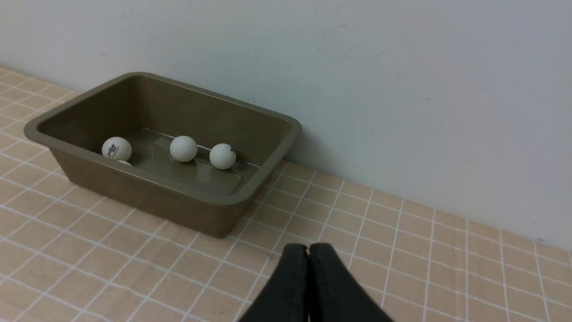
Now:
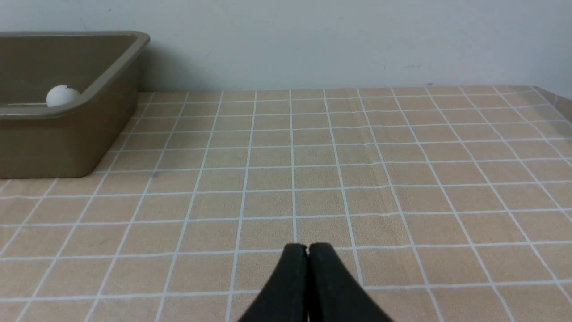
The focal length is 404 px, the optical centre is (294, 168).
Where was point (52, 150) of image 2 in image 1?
[206, 217]
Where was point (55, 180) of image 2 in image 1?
[198, 234]
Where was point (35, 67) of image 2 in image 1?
[206, 116]
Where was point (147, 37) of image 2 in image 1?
[300, 129]
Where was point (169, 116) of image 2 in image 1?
[294, 194]
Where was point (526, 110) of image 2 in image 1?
out of view
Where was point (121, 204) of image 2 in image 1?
[241, 279]
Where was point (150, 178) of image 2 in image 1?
[267, 258]
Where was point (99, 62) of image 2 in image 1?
[255, 130]
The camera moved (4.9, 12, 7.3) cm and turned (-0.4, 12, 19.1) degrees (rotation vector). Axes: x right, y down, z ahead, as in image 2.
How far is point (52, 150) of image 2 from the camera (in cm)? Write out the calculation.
Match in image 1: (206, 217)
Lens distortion: small
Without the rotation = (206, 217) rotated by (0.4, -12, -19.1) degrees = (136, 260)
Disparity in y = 260 − 150 = 110 px
Pixels from centre = 260 − 168 = 92 px
Depth = (focal length × move down − pixels from centre × move ahead) ÷ disparity = (404 × 12 − 92 × 7.3) ÷ 110 = (4848 − 671.6) ÷ 110 = 4176.4 ÷ 110 = 38.0 cm
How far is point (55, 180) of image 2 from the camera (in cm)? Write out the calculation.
Match in image 1: (198, 234)
Lens distortion: small
Without the rotation = (198, 234) rotated by (0.4, -12, -19.1) degrees = (134, 280)
Disparity in y = 280 − 180 = 100 px
Pixels from centre = 280 − 168 = 112 px
Depth = (focal length × move down − pixels from centre × move ahead) ÷ disparity = (404 × 12 − 112 × 7.3) ÷ 100 = (4848 − 817.6) ÷ 100 = 4030.4 ÷ 100 = 40.3 cm
